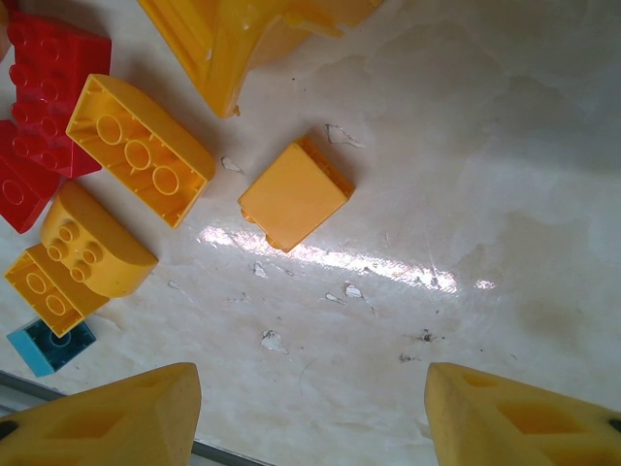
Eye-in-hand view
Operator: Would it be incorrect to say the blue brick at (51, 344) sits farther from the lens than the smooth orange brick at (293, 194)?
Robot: No
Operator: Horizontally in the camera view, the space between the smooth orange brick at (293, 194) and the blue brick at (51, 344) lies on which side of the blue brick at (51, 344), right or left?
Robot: Right
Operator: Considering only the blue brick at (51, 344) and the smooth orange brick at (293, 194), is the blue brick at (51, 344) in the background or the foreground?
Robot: The background
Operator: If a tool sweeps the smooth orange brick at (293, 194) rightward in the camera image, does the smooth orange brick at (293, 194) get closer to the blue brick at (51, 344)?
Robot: No
